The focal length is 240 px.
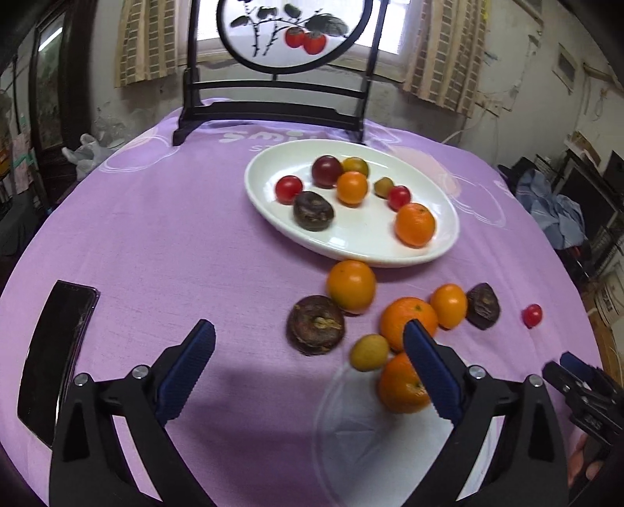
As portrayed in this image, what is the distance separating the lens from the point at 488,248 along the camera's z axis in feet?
0.882

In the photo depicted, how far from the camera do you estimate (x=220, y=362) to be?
0.144 meters

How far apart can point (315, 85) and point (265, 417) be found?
0.476m

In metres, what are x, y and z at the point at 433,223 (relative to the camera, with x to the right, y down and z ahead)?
(0.127, -0.034, 0.218)

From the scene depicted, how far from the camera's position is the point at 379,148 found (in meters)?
0.431

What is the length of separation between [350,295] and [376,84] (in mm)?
1052

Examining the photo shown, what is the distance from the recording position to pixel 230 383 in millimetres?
136

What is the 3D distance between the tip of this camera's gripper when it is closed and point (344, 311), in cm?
6.2

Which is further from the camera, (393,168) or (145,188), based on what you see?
(393,168)

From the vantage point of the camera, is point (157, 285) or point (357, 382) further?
point (157, 285)

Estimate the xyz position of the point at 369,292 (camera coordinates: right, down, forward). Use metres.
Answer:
(0.045, 0.026, 0.171)

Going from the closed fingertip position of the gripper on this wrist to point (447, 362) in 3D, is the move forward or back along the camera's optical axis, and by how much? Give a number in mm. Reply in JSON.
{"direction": "back", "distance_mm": 56}

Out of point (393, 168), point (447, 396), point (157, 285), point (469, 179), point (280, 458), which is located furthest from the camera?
point (469, 179)

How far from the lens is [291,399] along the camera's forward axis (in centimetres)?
13.6

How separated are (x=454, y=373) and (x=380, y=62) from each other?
113.5cm

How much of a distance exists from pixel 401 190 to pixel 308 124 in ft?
0.956

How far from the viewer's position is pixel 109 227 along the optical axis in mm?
201

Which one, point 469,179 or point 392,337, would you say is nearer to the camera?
point 392,337

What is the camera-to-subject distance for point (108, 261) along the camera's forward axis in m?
0.176

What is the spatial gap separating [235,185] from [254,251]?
0.113 m

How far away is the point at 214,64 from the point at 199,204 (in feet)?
3.181

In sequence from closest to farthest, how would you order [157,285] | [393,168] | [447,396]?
[447,396]
[157,285]
[393,168]

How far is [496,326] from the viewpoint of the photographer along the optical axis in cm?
18.9

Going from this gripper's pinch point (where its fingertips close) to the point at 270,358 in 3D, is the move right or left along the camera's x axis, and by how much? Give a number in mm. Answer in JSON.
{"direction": "left", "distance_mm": 26}

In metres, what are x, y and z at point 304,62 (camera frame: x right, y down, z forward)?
(-0.007, -0.336, 0.314)

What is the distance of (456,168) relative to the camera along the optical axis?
42.5cm

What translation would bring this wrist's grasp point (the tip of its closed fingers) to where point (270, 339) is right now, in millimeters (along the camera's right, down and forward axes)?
(-27, 24, 32)
